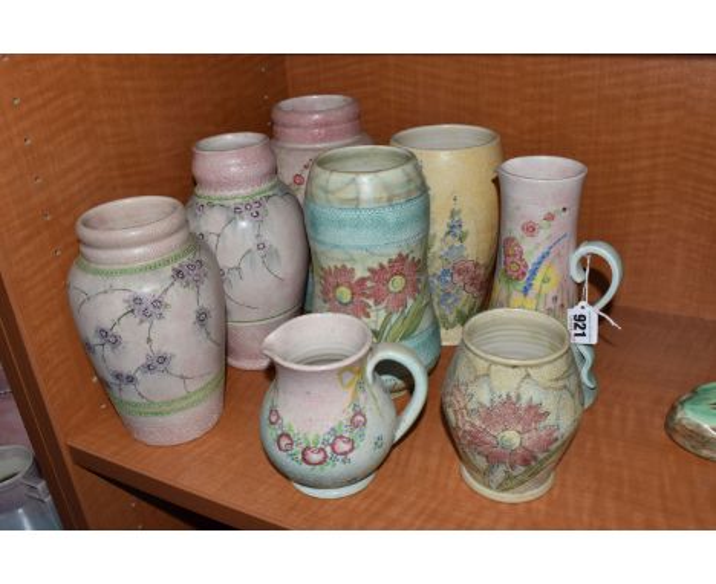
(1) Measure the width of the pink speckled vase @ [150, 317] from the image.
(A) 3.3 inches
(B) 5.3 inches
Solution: (B)
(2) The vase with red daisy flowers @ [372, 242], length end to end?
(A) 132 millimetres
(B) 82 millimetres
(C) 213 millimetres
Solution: (C)
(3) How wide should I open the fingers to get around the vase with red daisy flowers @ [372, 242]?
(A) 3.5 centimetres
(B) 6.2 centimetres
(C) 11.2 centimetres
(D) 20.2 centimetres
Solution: (C)
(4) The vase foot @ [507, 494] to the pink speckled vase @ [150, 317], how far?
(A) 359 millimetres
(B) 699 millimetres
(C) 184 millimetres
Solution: (A)
